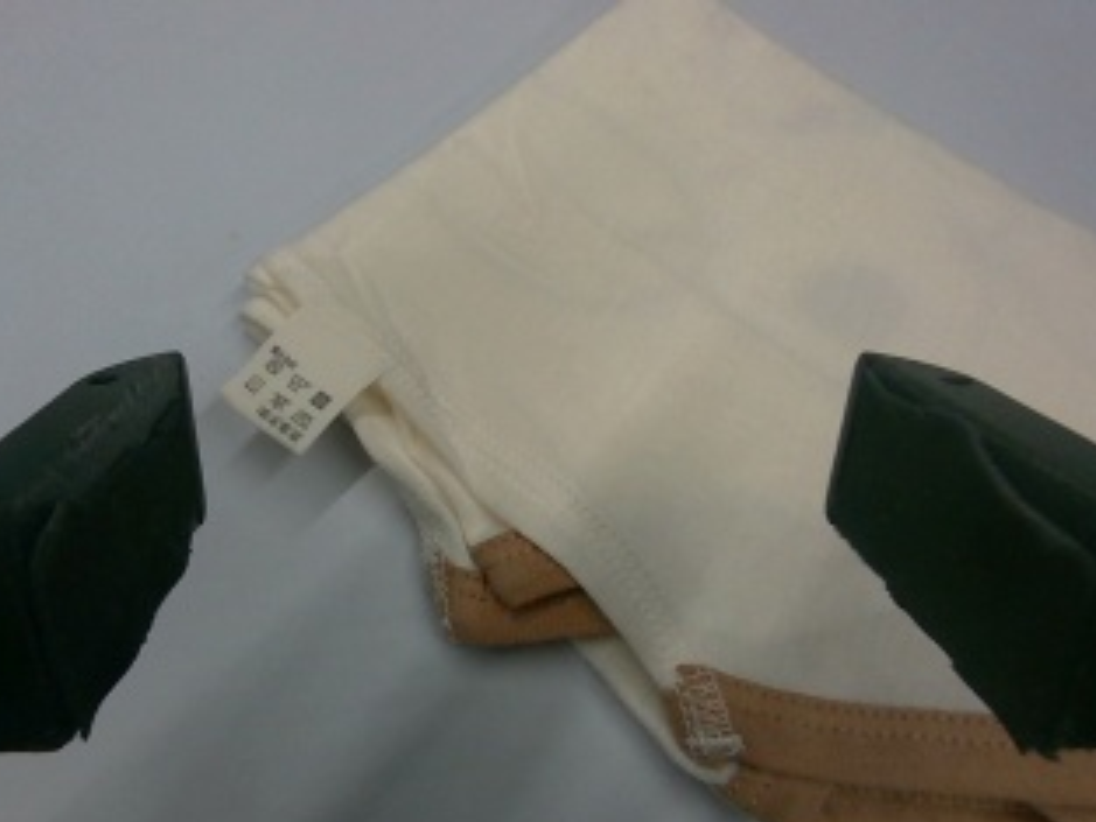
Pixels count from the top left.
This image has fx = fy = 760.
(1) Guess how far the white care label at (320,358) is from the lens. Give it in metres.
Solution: It's 0.135 metres away.
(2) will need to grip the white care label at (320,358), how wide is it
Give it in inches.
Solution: Probably around 1.0 inches.
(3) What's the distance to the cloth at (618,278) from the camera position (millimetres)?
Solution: Estimated at 159 millimetres.
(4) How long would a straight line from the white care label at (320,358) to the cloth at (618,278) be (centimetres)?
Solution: That's roughly 6.6 centimetres.
